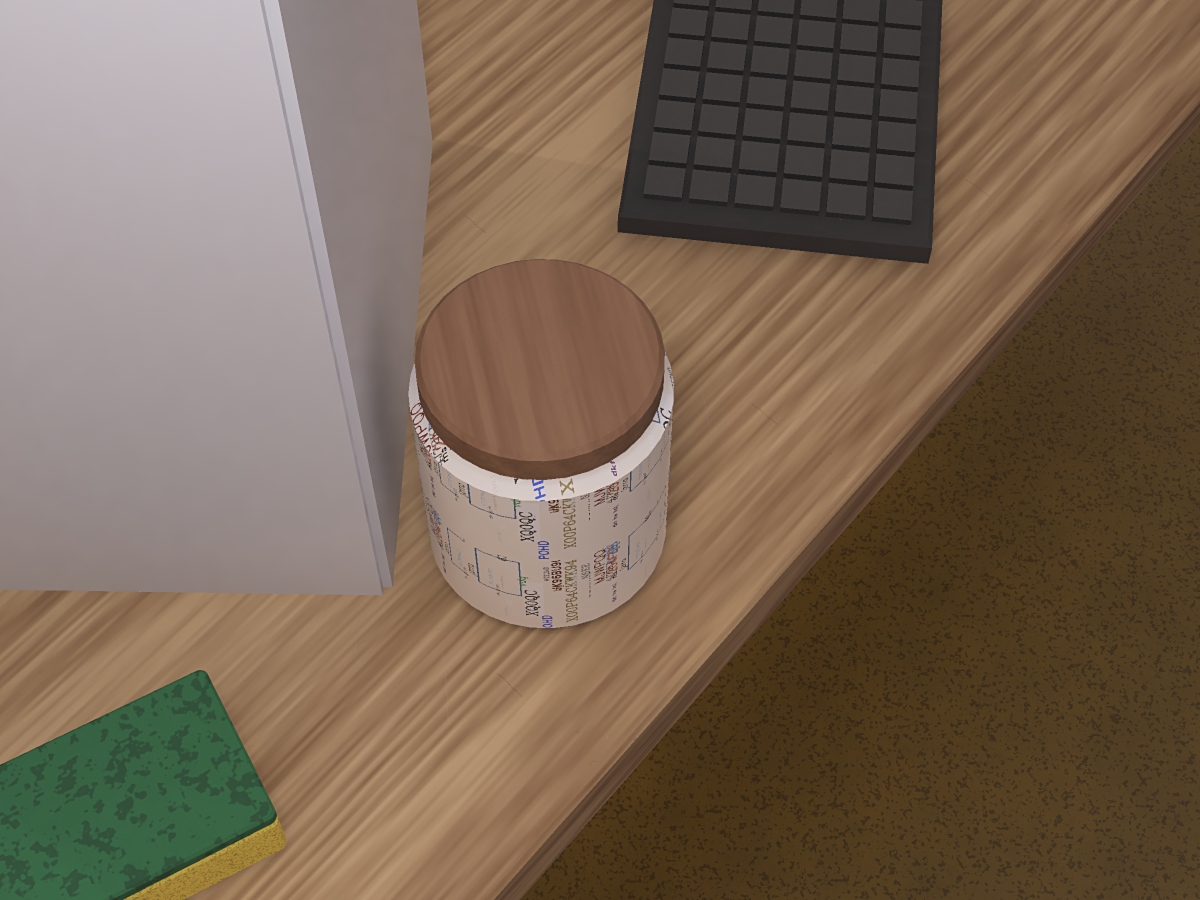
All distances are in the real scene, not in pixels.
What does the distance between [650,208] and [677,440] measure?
10.8cm

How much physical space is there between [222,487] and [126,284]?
109 millimetres

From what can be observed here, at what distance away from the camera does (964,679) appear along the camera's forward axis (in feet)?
4.398

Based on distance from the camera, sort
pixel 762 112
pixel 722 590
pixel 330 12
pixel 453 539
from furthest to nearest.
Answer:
1. pixel 762 112
2. pixel 722 590
3. pixel 453 539
4. pixel 330 12

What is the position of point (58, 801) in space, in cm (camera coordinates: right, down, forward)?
(-17.7, 11.5, 59.9)

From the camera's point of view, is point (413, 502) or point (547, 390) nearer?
point (547, 390)

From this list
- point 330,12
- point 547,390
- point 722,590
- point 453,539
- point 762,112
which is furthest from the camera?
point 762,112

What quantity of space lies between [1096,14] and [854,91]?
0.447 feet

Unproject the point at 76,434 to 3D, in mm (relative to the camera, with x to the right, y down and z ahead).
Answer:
(-168, -5, 588)

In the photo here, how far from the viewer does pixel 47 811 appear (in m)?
0.597

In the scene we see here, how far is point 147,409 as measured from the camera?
22.65 inches

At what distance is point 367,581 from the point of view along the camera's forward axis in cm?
66.6

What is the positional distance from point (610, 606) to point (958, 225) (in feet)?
0.785

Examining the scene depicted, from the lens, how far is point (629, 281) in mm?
756

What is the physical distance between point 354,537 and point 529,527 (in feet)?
0.242

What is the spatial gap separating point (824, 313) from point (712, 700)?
63.2cm

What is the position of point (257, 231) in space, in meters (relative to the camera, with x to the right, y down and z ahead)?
(-0.094, -0.060, 0.502)

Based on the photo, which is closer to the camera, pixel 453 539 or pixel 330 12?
pixel 330 12

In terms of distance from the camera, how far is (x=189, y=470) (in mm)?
605

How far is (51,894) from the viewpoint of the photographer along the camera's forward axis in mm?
581

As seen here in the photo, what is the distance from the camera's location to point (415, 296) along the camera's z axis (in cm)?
73.9

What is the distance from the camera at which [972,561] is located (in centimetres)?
139.5
